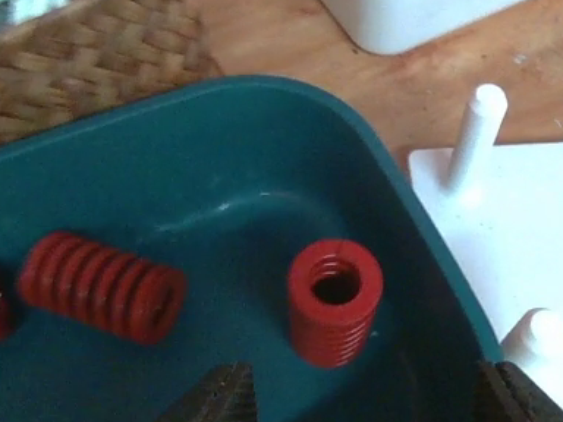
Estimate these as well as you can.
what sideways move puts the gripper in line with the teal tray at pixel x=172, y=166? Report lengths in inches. Left by 3 inches
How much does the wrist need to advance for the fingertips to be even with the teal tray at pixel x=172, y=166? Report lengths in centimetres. Approximately 13 centimetres
